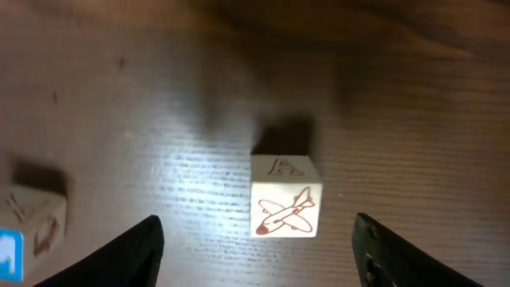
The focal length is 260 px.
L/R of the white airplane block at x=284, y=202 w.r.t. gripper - Right.
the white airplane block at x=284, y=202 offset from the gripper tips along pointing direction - 1.8cm.
